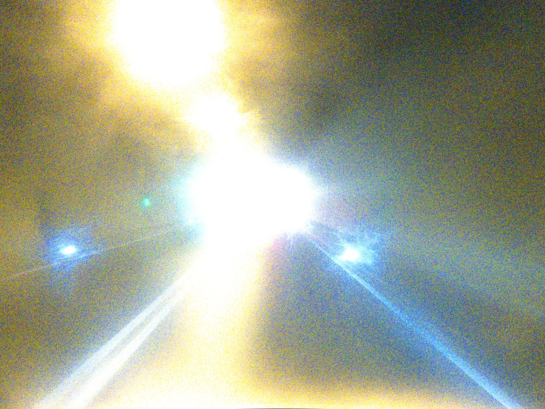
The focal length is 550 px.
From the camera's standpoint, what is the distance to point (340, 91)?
17583mm

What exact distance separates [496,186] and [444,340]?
11.0 ft

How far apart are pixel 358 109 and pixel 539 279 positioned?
38.7 feet

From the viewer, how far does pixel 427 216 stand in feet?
40.7

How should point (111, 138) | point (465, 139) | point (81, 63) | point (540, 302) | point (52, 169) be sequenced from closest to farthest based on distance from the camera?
1. point (540, 302)
2. point (465, 139)
3. point (81, 63)
4. point (52, 169)
5. point (111, 138)

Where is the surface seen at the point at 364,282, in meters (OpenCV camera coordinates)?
(1.89, 1.52, 11.22)

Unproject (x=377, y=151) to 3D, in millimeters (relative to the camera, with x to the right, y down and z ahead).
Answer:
(3457, -1667, 17960)

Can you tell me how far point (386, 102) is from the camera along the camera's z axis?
15111 millimetres

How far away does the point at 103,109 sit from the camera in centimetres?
2023

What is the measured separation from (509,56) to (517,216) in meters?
2.22

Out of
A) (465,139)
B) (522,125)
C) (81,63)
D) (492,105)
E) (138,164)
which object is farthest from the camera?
(138,164)

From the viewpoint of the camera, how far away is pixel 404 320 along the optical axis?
25.2ft

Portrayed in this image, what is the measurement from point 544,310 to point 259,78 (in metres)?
11.1

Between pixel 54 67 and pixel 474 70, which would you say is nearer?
pixel 474 70

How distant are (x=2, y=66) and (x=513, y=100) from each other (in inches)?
430

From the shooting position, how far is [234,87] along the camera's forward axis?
56.8 ft

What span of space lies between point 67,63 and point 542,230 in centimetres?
1146

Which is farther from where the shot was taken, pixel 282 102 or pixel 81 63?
pixel 282 102

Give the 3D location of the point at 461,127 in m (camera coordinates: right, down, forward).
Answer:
(3.50, -1.36, 10.15)

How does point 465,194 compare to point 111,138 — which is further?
point 111,138

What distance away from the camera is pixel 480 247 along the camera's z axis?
9233 millimetres

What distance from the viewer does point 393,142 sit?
604 inches

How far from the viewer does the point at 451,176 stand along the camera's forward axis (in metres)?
11.1
